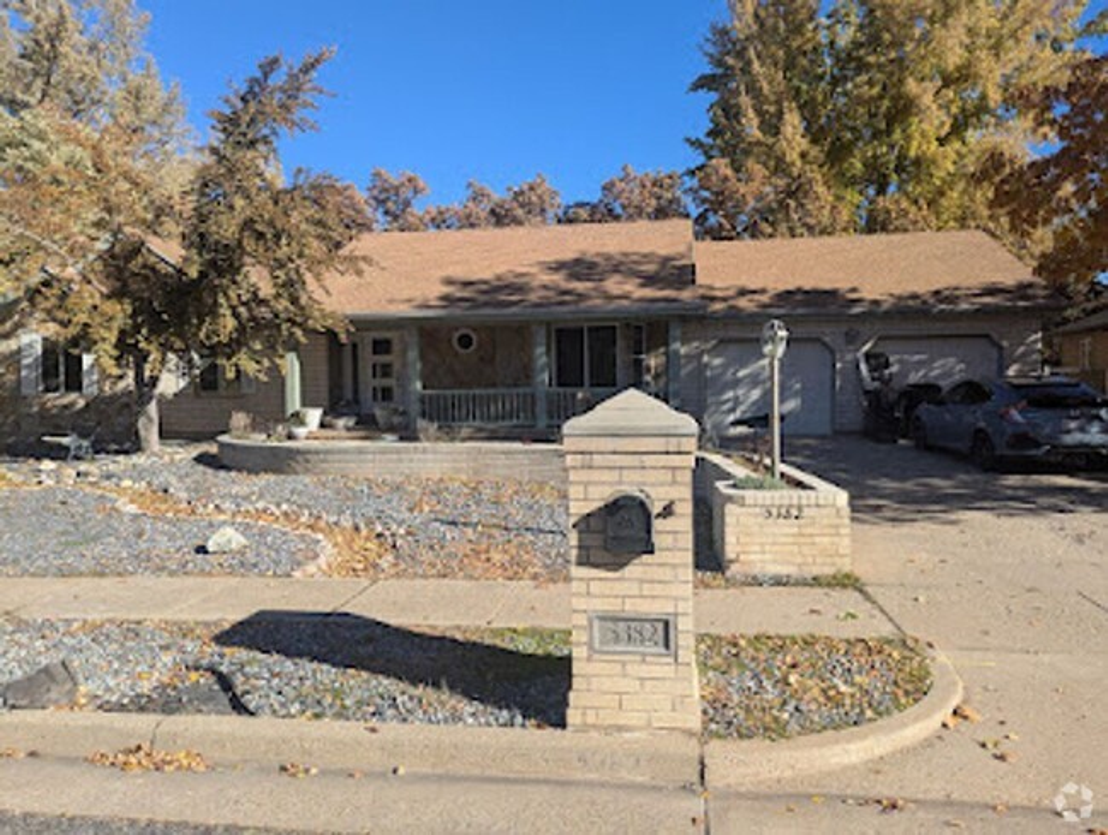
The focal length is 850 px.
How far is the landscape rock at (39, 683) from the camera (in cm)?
453.1
